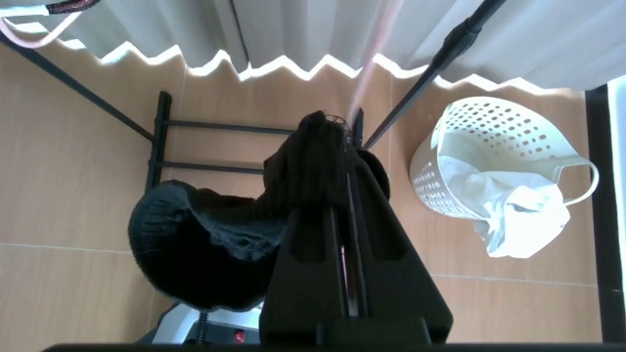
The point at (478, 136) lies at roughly 120.6 cm from the camera.
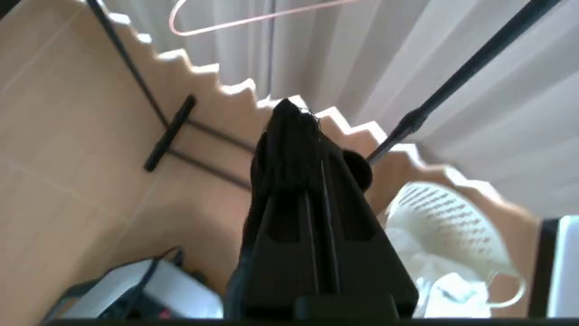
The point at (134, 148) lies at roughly 128.8 cm from the camera.
